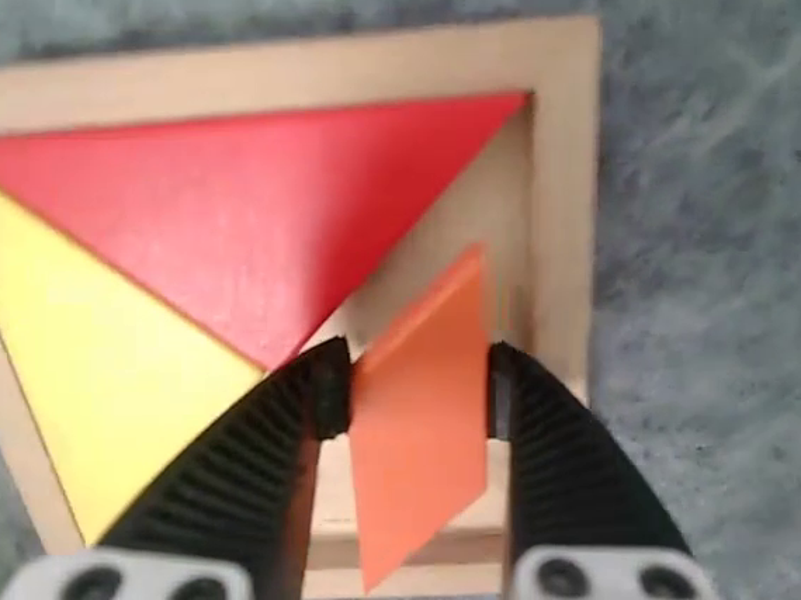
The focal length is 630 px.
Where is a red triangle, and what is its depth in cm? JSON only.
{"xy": [250, 219], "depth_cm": 11.6}
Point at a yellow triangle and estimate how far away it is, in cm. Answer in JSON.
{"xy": [122, 381], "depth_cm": 13.3}
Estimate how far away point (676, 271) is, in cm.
12.4
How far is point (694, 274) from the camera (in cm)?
12.4
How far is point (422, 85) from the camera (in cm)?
10.6
